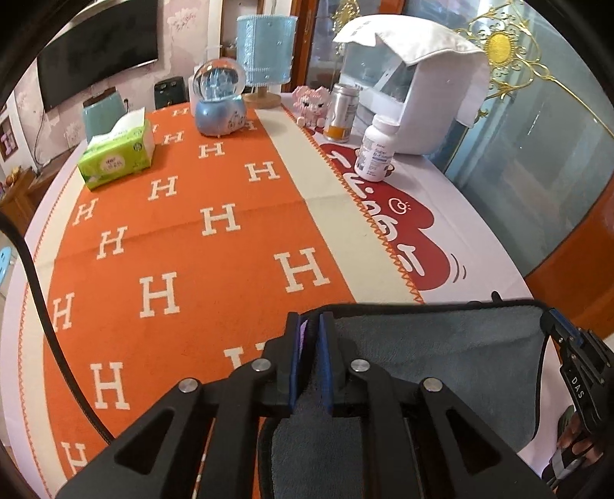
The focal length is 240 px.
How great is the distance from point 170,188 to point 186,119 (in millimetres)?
281

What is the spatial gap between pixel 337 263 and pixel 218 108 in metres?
0.343

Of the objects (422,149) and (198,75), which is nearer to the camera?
(198,75)

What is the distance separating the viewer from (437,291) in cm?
24.7

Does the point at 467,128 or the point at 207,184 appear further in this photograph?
the point at 467,128

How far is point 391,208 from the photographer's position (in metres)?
0.320

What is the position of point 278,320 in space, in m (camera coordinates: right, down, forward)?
(-0.025, 0.054, 0.206)

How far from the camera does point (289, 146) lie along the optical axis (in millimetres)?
379

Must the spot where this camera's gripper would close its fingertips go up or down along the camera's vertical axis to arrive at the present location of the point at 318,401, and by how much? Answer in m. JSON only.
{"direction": "down", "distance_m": 0.070}

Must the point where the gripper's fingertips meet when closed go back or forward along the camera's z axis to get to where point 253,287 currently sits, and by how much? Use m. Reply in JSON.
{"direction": "forward", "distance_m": 0.090}

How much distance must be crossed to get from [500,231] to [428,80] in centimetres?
35.8

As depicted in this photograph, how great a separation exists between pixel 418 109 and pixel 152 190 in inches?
17.89

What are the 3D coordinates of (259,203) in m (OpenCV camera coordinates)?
(-0.057, -0.071, 0.287)

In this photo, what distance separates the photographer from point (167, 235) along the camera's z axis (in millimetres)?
242

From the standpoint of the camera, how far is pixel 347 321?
198 mm

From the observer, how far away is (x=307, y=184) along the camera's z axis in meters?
0.321

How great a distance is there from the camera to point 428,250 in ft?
0.927

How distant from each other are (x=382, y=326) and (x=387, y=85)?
15.97 inches

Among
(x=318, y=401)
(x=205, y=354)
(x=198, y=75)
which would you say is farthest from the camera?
(x=198, y=75)

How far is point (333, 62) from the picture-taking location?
1.113m

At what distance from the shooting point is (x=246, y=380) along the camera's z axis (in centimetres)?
6.7

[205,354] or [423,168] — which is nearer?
[205,354]

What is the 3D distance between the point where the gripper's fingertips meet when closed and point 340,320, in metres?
0.076

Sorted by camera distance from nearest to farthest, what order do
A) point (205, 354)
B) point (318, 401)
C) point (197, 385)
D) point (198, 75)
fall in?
point (197, 385)
point (318, 401)
point (205, 354)
point (198, 75)

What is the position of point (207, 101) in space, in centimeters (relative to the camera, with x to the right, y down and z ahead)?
(-17.7, -28.4, 32.8)

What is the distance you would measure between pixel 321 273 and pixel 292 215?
8.5 centimetres

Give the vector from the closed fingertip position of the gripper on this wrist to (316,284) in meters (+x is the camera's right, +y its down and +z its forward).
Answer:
(0.011, -0.011, 0.101)
